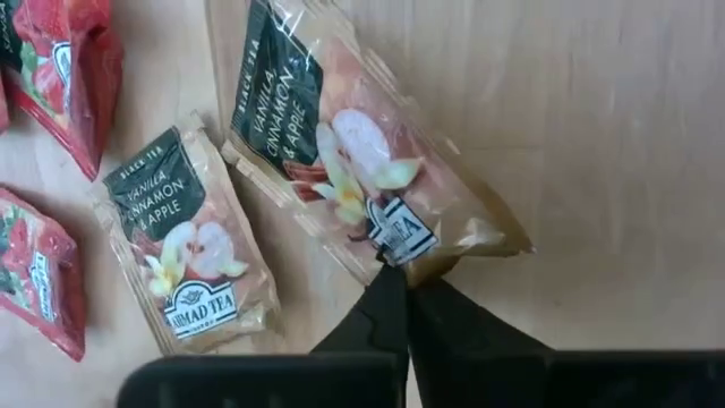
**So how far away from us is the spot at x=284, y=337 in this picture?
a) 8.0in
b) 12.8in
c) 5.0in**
c

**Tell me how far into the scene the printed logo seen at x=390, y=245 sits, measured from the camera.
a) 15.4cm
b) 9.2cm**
b

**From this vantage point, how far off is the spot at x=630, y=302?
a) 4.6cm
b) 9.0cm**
b

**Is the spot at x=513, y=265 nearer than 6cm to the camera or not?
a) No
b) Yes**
a

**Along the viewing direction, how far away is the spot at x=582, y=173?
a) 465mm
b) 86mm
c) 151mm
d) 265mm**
b

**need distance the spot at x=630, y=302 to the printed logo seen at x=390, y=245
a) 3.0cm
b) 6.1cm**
b

